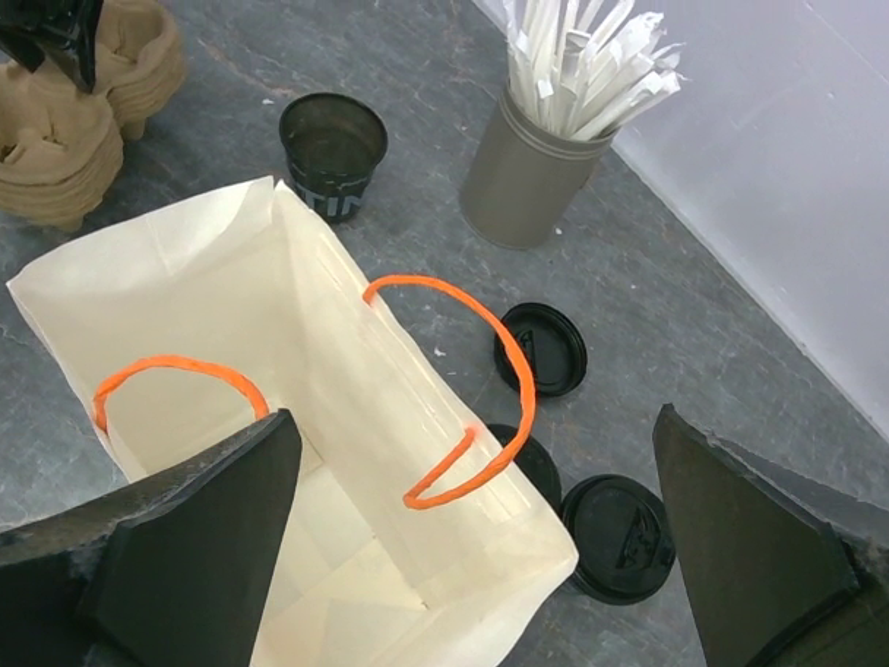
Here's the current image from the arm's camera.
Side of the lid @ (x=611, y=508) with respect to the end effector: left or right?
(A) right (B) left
A
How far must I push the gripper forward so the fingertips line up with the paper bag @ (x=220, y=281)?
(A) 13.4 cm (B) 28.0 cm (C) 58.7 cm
A
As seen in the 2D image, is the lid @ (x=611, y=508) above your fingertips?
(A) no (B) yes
A
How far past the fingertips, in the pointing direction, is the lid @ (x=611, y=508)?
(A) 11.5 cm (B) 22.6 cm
A
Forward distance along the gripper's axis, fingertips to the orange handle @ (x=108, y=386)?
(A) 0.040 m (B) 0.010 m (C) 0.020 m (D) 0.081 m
A
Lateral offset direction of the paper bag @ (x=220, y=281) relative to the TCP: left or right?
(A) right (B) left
B
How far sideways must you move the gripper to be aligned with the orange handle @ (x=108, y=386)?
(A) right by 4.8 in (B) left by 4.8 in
B
